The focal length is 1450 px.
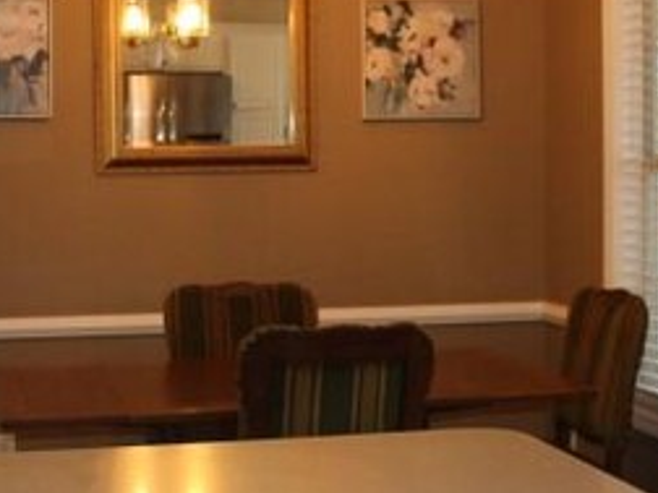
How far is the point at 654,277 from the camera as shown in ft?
14.7

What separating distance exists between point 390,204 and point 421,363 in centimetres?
199

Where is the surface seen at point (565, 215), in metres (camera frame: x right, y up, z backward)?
(0.82, 0.11, -5.00)

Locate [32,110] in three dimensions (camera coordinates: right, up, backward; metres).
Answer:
(-0.97, 0.44, -4.75)

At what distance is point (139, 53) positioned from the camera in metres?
4.79

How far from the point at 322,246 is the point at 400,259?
0.28 m

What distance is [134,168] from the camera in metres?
4.83

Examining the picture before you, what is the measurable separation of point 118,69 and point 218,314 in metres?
0.97

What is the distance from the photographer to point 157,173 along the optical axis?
4856 mm

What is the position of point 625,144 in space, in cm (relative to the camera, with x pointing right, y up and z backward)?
(94, 32, -457)

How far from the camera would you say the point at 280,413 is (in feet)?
9.88

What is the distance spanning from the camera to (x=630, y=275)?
459cm

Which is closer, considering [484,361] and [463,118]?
[484,361]

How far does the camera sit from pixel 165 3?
4.81 m

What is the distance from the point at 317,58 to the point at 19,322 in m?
1.33

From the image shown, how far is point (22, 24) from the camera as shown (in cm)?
474

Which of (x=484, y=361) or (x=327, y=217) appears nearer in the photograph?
(x=484, y=361)

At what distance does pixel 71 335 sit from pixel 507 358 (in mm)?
1520

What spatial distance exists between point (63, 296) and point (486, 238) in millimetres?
1484

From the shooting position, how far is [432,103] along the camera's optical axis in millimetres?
5061
